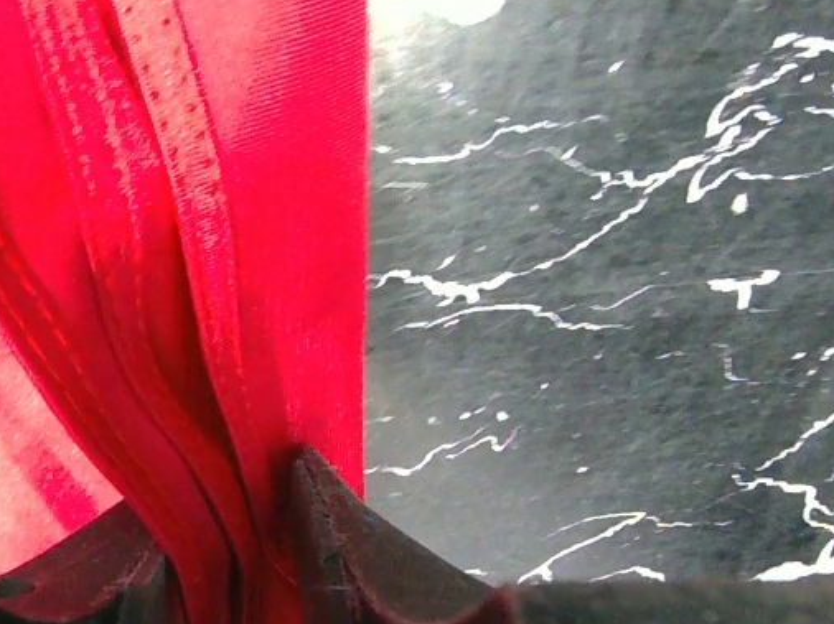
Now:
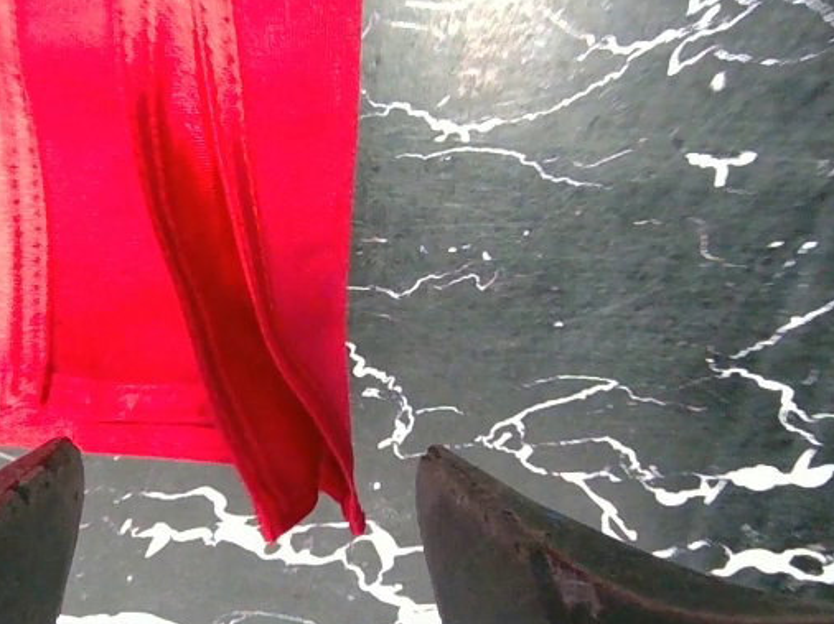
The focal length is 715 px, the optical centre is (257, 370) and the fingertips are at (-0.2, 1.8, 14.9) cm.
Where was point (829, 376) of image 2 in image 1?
out of view
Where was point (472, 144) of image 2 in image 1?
[480, 303]
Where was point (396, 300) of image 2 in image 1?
[405, 477]
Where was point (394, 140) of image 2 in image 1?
[392, 313]
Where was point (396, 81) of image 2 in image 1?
[391, 249]
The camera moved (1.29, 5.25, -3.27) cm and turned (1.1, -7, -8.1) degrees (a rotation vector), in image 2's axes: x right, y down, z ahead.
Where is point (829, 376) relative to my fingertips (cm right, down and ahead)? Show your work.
Match in image 1: out of view, so can't triangulate
Estimated depth ≈ 20.2 cm
Right of the camera ≈ 16.4 cm
Down from the camera ≈ 0.2 cm
From the fingertips = (right, down, depth) - fingertips = (16.4, 0.2, 20.2) - (-0.2, 1.8, 14.9) = (16.6, -1.6, 5.3) cm
Between the fingers? no
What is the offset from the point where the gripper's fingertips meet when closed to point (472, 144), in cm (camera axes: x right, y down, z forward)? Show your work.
Match in image 1: (480, 303)
Lens distortion: small
Without the rotation = (480, 303) rotated by (-1.1, 7, 8.1) degrees = (586, 354)
Shift in y = 354 - 144 = 210 px
Pixels from centre = 354 - 370 = -16 px
Depth = (focal length × move down - pixels from centre × move ahead) / shift = (715 × 5.25 - (-16) × (-3.27)) / 210 = (3753.75 - 52.32) / 210 = 3701.43 / 210 = 17.6 cm
Right of the camera = (x - centre x) × depth / focal length = (472 - 257) × 17.6 / 715 = 5.3 cm
Down from the camera = (y - centre y) × depth / focal length = (144 - 370) × 17.6 / 715 = -5.6 cm
From the fingertips = (right, down, depth) - fingertips = (5.3, -5.6, 17.6) - (-0.2, 1.8, 14.9) = (5.5, -7.4, 2.7) cm
Between the fingers? no
